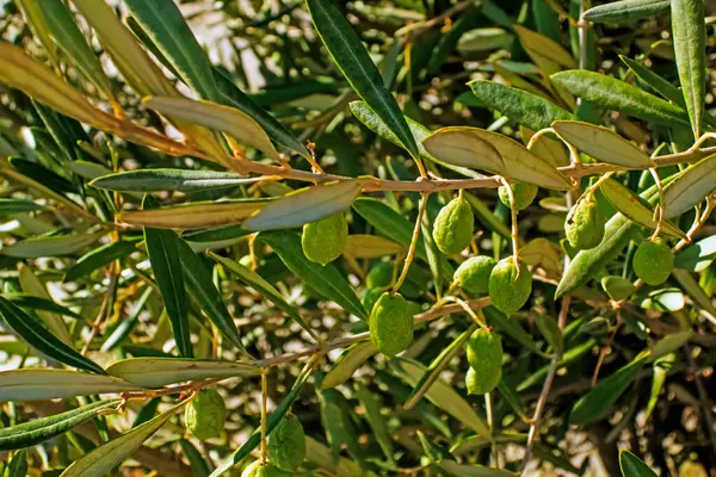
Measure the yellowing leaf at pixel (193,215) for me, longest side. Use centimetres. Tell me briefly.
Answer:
About 4.6 cm.
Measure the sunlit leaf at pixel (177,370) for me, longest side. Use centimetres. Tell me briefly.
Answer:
About 5.1 cm.
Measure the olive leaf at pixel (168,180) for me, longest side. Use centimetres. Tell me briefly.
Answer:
About 5.3 cm.
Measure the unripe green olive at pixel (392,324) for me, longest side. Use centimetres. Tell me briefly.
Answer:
About 2.1 cm.
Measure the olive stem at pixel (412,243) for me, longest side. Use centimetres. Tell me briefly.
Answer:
About 3.5 cm.
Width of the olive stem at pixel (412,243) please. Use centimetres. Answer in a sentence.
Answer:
My estimate is 0.2 cm.
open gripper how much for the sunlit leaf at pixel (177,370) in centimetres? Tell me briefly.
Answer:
roughly 0.8 cm
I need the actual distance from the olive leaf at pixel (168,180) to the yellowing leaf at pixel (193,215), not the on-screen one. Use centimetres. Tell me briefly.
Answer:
1.4 cm
